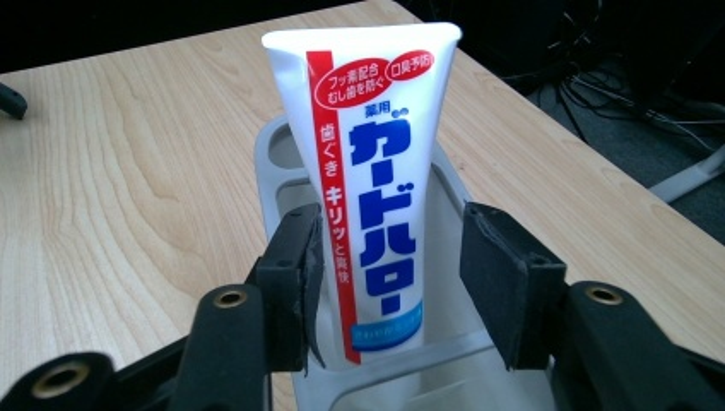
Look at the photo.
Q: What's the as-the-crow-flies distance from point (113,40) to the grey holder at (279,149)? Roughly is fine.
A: It's about 33 in.
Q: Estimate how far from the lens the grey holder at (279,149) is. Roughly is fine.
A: It's about 6 in away.
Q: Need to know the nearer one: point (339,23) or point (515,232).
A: Pretty sure it's point (515,232).
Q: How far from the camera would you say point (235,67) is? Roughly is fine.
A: That's 15 in.
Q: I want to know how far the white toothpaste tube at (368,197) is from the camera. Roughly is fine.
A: That's 4 in.
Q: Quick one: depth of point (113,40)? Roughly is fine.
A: Depth: 30 in.
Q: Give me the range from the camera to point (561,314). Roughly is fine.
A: Estimated at 3 in.
